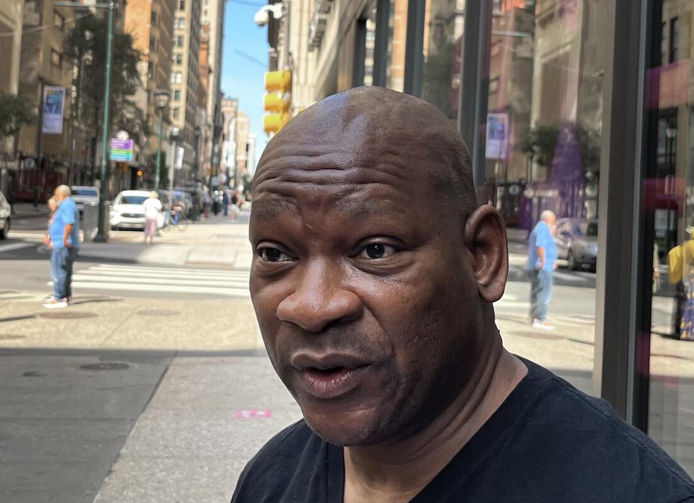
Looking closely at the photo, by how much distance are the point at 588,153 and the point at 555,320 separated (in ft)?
2.77

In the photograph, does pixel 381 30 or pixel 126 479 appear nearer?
pixel 126 479

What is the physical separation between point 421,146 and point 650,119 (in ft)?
7.28

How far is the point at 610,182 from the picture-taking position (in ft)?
11.3

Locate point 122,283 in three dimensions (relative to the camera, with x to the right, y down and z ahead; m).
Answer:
(-4.15, 0.59, 17.69)

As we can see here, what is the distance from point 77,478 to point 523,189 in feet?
9.80

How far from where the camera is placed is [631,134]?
3.38 meters

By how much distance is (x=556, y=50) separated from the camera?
14.8ft

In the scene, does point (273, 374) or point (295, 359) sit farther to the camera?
point (273, 374)

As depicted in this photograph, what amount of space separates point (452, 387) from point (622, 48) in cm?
244

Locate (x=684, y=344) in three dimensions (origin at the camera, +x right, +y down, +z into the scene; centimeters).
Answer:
(100, 27, 300)

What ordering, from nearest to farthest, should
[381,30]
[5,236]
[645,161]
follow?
1. [645,161]
2. [381,30]
3. [5,236]

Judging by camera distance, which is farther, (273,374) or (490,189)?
(273,374)

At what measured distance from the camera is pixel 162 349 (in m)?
10.3

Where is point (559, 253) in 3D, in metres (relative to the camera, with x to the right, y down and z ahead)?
(0.93, 0.00, 4.33)

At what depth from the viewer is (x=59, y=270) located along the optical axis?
13.3m

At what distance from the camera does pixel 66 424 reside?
6.79 metres

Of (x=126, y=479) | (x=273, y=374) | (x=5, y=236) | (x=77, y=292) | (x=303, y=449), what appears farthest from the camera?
(x=5, y=236)

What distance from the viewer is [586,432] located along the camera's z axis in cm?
117

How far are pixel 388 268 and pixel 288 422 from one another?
5799 mm

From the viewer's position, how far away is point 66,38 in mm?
71134

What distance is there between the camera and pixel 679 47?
3.04 m

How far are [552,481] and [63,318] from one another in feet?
39.5
